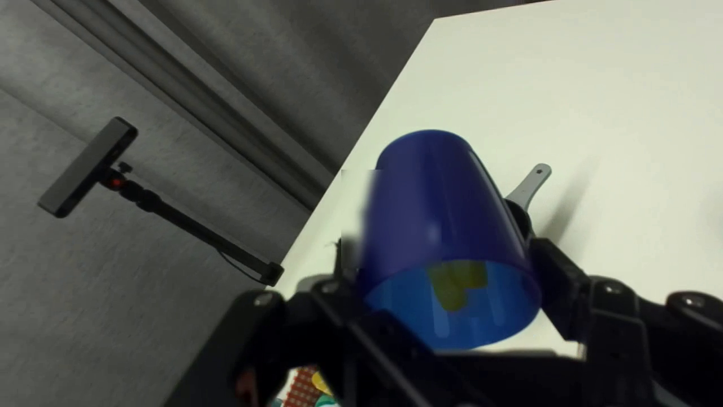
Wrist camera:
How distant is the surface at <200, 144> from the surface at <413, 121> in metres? 0.60
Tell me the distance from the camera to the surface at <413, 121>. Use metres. 0.89
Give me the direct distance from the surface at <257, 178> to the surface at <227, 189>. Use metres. 0.09
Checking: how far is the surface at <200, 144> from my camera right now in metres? 1.12
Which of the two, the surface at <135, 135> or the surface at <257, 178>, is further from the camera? surface at <257, 178>
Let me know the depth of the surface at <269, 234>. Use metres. 1.33
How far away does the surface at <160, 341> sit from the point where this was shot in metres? 1.21
